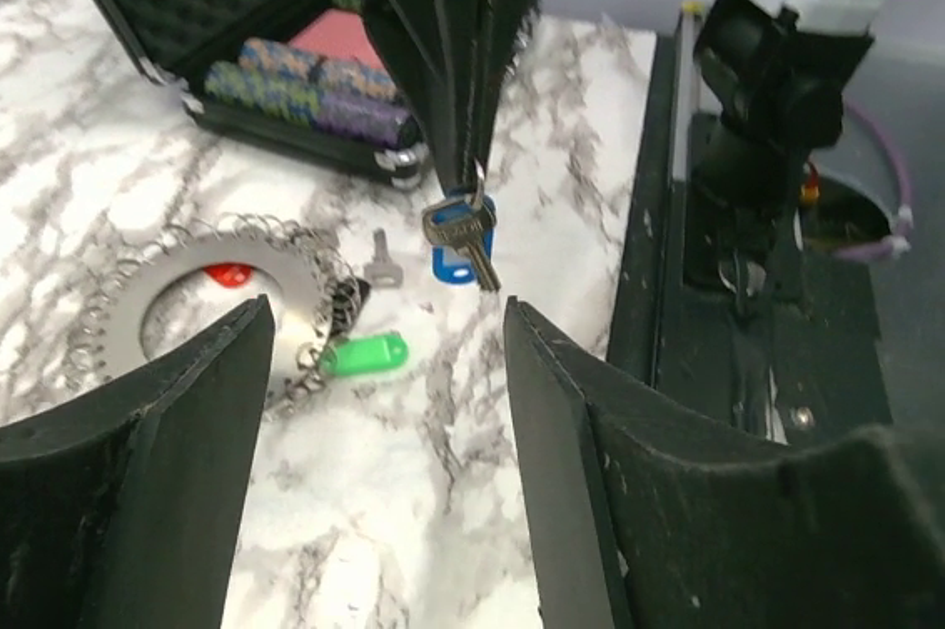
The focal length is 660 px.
1. Taking the red key at (231, 277) as the fixed target, in which direction, right or left, must the bare silver key at (383, 271) travel within the frame?
left
2. i want the red key at (231, 277) where the green key tag at (371, 354) is. how far left/right, up/down and forward/back in camera terms? I need it in millimetres.
right: 92, down: 41 and back: 45
